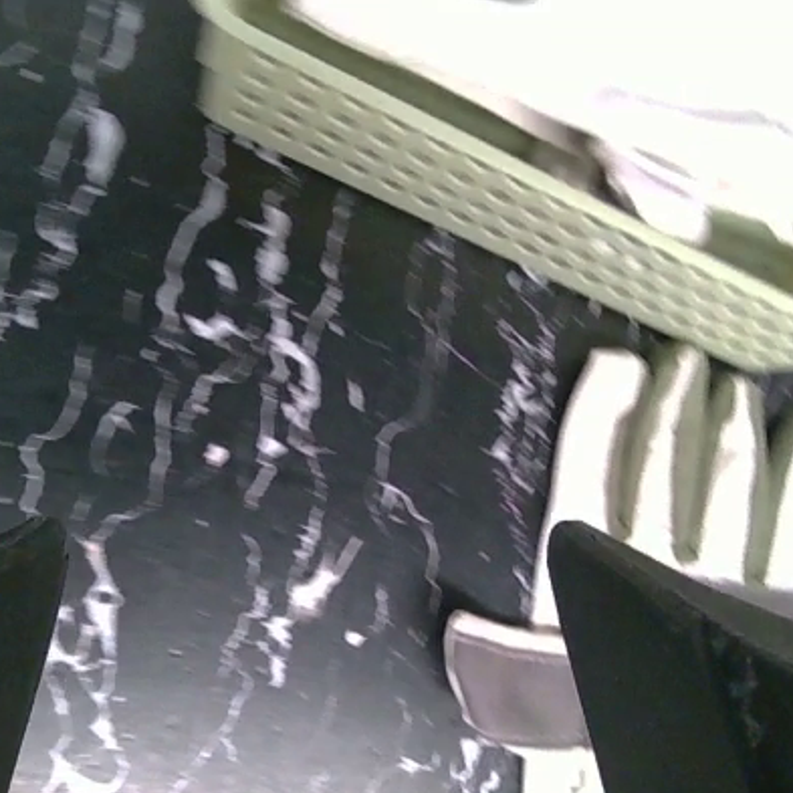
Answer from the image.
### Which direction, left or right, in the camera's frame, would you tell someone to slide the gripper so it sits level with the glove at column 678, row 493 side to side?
Right.

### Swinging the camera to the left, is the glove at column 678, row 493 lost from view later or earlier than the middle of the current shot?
Earlier.

